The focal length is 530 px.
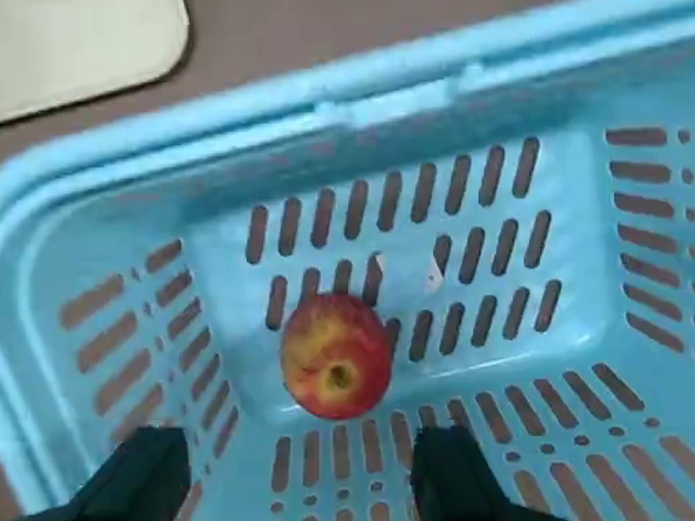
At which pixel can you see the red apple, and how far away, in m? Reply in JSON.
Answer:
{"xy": [335, 355], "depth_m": 0.296}

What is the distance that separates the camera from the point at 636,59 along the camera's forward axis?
0.170 meters

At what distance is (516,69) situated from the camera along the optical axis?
0.154 m

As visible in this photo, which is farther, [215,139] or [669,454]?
[669,454]

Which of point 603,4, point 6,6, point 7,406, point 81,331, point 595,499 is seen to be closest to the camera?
point 603,4

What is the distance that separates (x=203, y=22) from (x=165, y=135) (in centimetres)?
19.2

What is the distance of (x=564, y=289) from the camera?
352 millimetres

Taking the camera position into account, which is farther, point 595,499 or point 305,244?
point 305,244

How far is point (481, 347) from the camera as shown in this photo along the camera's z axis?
0.361 metres

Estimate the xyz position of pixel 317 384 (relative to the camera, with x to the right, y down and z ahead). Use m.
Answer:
(-0.017, 0.071, 0.303)

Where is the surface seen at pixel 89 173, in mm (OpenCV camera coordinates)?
(-78, -26, 159)

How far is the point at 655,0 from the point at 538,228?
8.08 inches

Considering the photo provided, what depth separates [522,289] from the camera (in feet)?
1.162

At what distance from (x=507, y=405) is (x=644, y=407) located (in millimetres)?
75

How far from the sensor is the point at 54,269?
191mm

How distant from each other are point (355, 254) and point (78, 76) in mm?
200

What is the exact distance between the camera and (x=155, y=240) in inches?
11.20

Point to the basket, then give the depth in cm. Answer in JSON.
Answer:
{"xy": [61, 211], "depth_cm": 17.2}

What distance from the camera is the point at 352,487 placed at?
11.64 inches
